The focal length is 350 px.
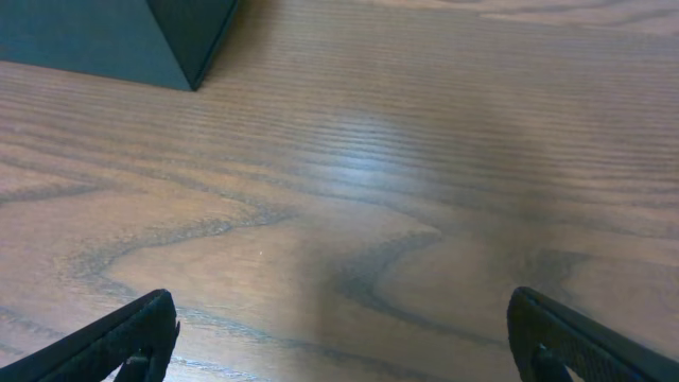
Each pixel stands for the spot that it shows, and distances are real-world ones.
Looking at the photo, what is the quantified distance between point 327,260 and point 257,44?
0.540 feet

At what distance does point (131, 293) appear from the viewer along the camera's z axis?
171mm

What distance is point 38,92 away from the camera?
0.23 metres

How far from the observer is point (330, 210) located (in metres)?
0.19

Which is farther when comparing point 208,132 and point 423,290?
point 208,132

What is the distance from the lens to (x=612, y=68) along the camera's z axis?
24.0 cm

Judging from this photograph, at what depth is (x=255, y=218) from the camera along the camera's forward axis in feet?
0.62

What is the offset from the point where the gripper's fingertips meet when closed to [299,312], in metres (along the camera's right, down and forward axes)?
(-0.018, 0.025, 0.073)

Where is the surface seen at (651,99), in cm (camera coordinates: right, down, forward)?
(21.1, -6.0, 22.8)

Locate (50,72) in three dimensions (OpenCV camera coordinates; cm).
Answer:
(-19.5, -8.0, 23.3)

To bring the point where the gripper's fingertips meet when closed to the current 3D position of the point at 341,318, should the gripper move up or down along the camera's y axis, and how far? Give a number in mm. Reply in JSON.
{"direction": "down", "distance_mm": 28}

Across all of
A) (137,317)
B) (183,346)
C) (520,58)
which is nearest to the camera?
(137,317)

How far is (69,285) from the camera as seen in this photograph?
17.2 cm

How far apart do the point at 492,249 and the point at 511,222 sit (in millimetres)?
21

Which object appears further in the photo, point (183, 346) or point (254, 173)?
point (254, 173)

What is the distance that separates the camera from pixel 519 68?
0.782 ft

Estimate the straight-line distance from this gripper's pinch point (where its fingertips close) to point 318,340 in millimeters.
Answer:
78

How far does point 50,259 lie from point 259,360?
12.3cm

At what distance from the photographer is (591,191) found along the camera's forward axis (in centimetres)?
19.8

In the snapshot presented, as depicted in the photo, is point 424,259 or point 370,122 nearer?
point 424,259

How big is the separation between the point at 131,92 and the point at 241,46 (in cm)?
8.0

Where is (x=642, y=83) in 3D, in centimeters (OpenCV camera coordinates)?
(21.0, -7.3, 23.4)

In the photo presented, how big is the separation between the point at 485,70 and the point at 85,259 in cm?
26.9

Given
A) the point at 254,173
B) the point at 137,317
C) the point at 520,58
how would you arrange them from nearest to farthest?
the point at 137,317 → the point at 254,173 → the point at 520,58

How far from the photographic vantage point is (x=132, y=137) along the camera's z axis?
0.692 feet

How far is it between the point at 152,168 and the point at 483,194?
0.633 ft

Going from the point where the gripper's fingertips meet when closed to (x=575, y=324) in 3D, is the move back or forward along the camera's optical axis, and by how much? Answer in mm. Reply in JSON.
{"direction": "back", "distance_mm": 23}
